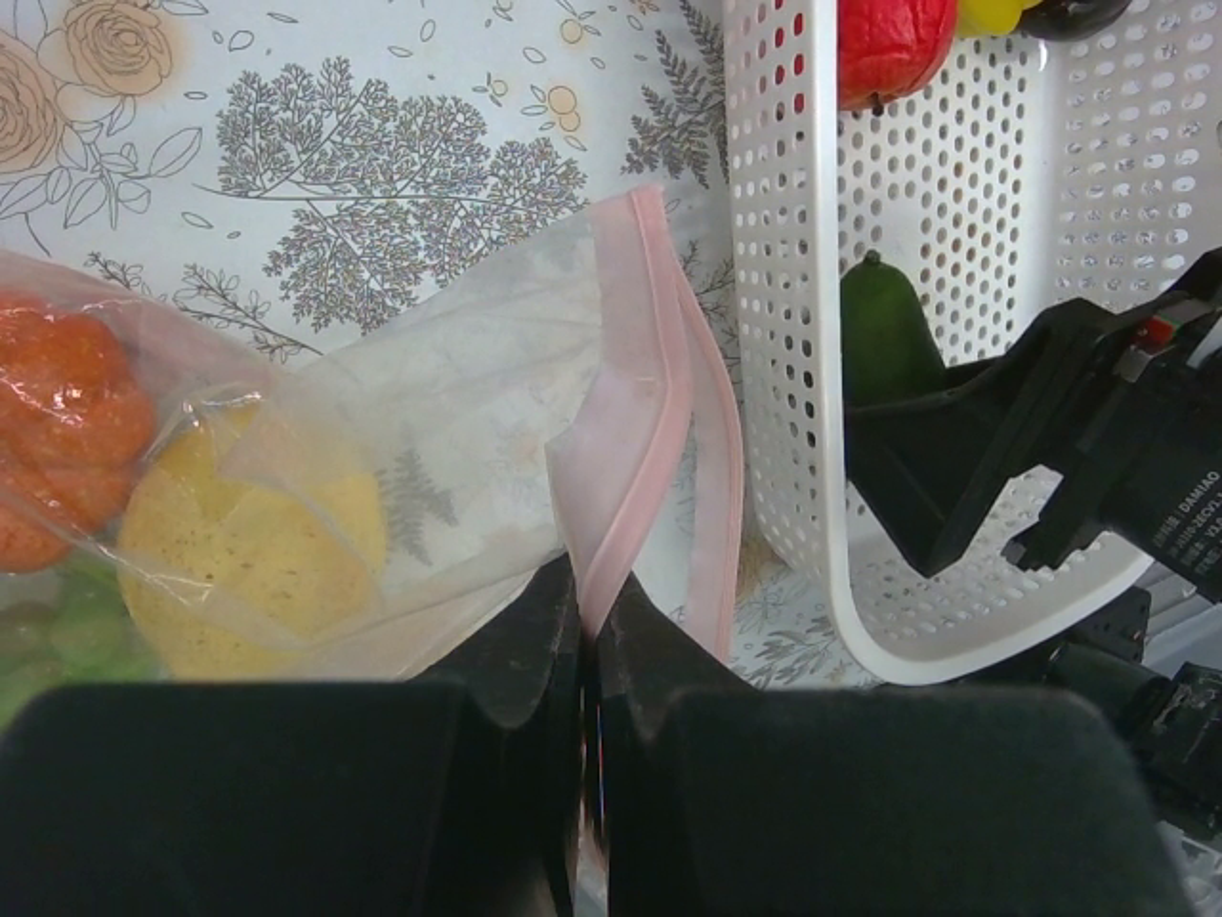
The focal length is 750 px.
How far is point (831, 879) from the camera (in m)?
0.03
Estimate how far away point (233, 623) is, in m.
0.27
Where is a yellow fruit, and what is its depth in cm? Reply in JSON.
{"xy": [243, 553], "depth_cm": 27.0}
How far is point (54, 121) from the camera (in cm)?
21.6
